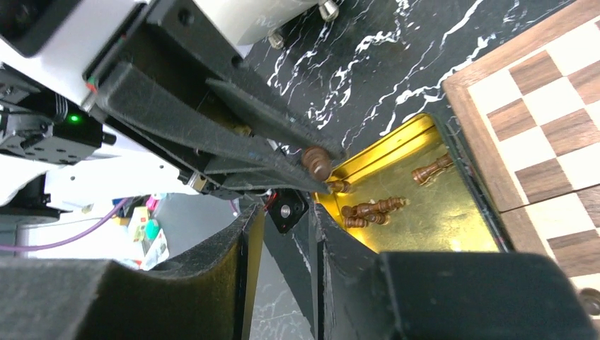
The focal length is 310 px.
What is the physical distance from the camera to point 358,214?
37.3cm

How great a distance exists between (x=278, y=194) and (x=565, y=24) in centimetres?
39.3

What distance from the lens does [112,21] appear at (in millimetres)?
138

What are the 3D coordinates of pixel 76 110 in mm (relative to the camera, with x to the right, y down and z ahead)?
(-171, -47, 231)

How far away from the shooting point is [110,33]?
5.45 inches

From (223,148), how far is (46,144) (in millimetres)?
169

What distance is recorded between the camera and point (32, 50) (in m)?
0.12

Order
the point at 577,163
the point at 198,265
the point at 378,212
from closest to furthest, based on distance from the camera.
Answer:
the point at 198,265 < the point at 577,163 < the point at 378,212

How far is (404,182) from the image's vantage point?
0.35 meters

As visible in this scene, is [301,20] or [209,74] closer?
[209,74]

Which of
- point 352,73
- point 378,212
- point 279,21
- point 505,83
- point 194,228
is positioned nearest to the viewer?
point 505,83

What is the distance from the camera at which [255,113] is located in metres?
0.17

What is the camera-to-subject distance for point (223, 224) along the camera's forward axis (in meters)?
0.61

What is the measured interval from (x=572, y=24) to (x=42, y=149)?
0.43 m

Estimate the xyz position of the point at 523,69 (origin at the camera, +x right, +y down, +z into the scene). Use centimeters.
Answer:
(19.6, -9.1, 26.6)

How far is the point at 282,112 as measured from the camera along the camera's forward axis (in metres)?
0.17

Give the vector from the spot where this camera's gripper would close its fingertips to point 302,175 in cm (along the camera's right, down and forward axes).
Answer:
(0.9, -1.6, 1.8)

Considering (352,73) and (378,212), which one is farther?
(352,73)

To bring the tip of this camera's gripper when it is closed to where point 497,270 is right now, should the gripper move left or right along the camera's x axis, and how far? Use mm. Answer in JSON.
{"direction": "right", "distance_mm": 30}

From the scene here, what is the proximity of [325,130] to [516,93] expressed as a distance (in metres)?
0.24

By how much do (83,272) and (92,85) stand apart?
13.3cm

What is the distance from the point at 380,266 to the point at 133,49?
149mm

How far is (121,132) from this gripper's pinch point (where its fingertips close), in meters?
0.09

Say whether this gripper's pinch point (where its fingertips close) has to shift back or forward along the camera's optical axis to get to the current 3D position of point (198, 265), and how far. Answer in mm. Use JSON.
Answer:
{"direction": "back", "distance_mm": 75}

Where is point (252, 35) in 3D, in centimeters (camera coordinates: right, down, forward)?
(-7.6, -22.0, 49.0)

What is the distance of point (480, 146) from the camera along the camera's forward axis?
0.28 m

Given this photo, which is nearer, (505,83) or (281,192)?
(505,83)
